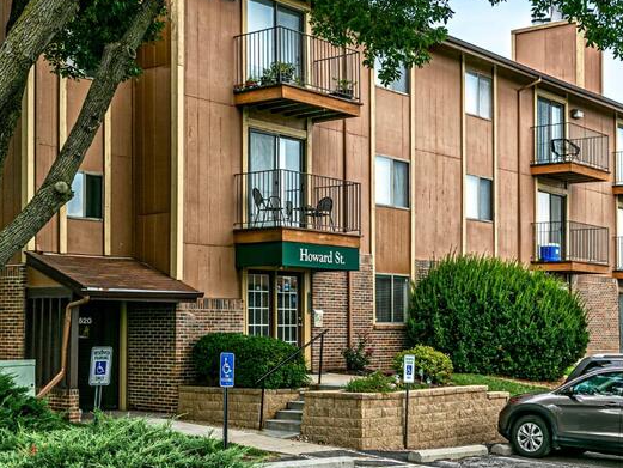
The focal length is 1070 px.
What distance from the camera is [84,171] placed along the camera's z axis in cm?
2091

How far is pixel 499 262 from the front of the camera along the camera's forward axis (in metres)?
26.7

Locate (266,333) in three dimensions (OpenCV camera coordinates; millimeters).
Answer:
(-966, 2111, 22863)

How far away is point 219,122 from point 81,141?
1144 cm

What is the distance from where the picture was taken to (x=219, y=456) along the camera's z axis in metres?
7.88

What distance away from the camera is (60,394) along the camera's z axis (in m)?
18.3

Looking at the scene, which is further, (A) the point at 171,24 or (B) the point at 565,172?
(B) the point at 565,172

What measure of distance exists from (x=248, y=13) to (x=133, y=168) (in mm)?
4201

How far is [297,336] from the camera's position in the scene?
23604 mm

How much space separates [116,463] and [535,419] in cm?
1184

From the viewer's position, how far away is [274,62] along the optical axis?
882 inches

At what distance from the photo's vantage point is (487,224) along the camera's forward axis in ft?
97.9

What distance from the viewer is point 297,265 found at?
21.5 m

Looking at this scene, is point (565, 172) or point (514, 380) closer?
point (514, 380)

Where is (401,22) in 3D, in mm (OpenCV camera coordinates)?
(1374, -3242, 16430)

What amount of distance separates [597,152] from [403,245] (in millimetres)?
11558

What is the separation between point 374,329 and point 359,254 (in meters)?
2.20

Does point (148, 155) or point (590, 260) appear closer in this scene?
point (148, 155)

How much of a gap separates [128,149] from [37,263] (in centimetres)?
368

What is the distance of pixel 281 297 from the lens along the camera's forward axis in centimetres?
2334

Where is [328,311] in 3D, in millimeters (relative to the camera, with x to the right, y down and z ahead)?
(378, 1753, 24219)

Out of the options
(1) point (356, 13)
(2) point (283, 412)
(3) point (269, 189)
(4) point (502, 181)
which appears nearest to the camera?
(1) point (356, 13)

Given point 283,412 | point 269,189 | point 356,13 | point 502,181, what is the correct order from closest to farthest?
point 356,13 < point 283,412 < point 269,189 < point 502,181
